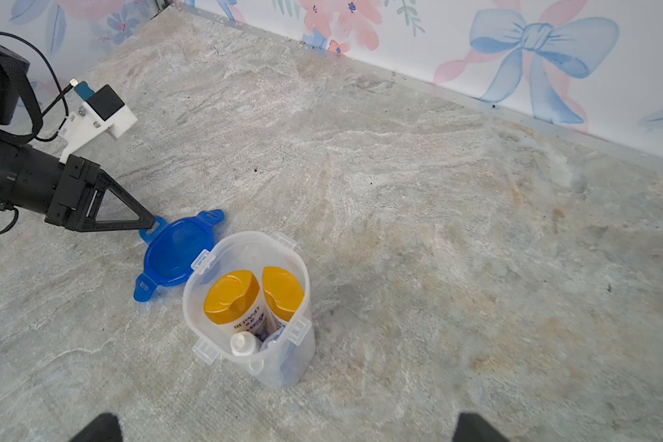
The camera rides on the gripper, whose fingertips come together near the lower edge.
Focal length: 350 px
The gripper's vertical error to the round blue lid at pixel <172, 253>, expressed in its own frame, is 113 mm down.
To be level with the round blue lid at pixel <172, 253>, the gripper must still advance 289 mm.
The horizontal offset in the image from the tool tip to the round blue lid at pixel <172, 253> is 144 mm left.
